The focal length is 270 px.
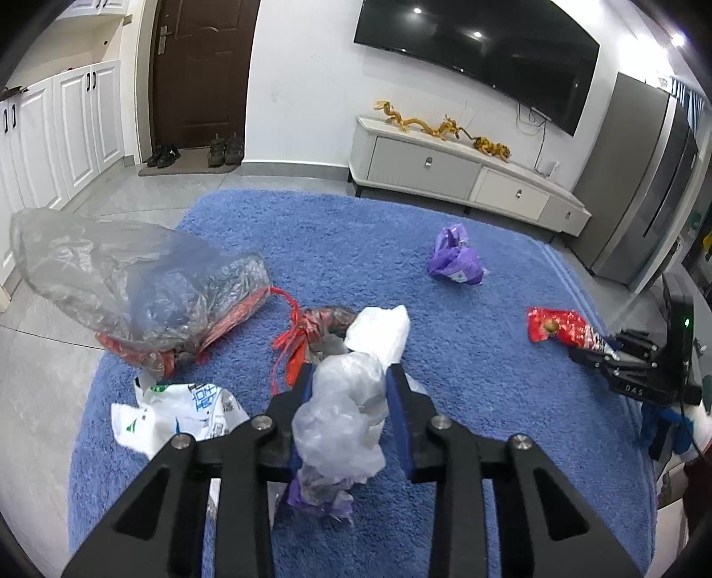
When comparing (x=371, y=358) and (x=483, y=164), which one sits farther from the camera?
(x=483, y=164)

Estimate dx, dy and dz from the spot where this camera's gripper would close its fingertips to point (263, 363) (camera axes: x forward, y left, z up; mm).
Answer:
(43, 59, -8)

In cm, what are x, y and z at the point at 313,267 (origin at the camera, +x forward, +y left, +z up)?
(24.5, 3.5, 2.9)

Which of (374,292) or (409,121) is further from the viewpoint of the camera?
(409,121)

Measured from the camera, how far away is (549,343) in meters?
0.233

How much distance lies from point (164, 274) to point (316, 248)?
0.490ft

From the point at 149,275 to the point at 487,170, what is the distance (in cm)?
147.8

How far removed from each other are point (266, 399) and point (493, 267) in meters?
0.287

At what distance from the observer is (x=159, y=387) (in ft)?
0.394

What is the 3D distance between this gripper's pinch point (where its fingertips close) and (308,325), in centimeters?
5.5

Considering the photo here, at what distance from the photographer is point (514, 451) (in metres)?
0.060

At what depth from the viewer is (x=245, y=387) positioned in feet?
0.524

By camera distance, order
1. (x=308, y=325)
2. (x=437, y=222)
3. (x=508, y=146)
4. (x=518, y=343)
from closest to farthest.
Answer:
(x=308, y=325) < (x=518, y=343) < (x=437, y=222) < (x=508, y=146)

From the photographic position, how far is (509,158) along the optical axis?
1378 millimetres

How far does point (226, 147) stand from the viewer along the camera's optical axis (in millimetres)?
1406

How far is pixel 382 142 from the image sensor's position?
41.20 inches

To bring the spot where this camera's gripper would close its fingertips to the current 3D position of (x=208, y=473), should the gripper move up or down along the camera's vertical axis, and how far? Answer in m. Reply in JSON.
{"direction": "down", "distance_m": 0.018}

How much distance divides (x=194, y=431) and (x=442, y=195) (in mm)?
1438

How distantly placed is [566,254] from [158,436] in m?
2.269

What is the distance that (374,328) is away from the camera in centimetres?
17.1

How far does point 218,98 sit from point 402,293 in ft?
6.701

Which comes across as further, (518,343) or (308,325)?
(518,343)

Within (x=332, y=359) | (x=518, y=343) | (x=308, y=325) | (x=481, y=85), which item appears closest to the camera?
(x=332, y=359)

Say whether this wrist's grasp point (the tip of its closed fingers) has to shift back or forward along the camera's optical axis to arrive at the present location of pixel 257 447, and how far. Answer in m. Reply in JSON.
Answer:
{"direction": "back", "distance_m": 0.064}

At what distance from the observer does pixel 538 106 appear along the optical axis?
1.041m

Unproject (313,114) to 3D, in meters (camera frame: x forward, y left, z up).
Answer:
(1.156, 0.197, 0.941)

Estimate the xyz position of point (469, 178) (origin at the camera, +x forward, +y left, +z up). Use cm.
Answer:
(121.3, -60.4, 62.3)
